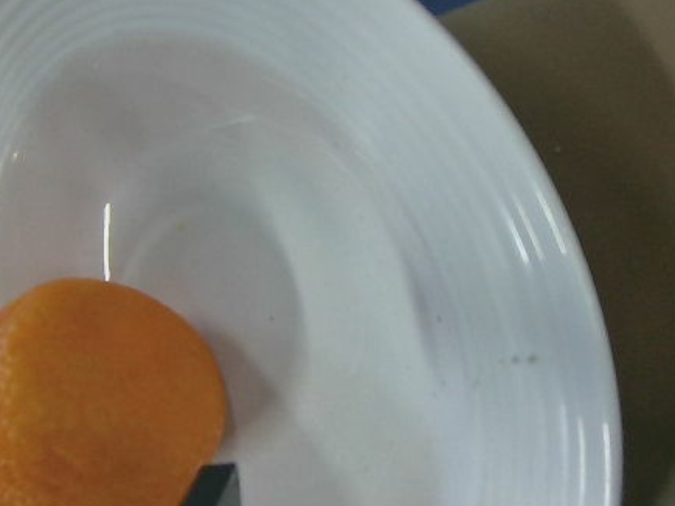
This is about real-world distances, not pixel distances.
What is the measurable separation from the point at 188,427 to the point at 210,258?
4.7cm

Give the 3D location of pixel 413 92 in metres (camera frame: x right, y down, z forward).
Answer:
(0.014, -0.030, 0.132)

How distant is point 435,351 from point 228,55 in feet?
0.274

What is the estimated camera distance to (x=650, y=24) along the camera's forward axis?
130mm

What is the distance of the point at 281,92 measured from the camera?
16.1cm

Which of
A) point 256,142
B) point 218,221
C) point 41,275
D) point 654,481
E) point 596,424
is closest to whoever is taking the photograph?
point 596,424

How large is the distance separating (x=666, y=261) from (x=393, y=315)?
6.5 cm

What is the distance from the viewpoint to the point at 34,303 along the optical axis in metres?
0.187

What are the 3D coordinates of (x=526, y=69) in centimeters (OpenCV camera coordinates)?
(4.0, -3.9, 14.6)

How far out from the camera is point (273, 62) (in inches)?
6.14

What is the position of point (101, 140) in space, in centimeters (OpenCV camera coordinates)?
(-6.4, -3.1, 20.3)

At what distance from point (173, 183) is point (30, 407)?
0.067 m

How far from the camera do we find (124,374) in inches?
7.16

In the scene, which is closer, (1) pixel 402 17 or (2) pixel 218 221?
(1) pixel 402 17

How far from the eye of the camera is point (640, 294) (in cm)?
14.4

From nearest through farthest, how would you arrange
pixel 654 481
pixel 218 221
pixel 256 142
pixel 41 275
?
pixel 654 481
pixel 256 142
pixel 218 221
pixel 41 275

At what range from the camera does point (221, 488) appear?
0.138m

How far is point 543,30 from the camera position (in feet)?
0.466

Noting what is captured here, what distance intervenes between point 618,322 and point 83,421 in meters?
0.121

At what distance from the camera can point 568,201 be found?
0.486ft

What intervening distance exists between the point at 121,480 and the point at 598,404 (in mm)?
112

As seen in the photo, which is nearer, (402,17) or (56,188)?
(402,17)

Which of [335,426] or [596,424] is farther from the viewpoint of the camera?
[335,426]
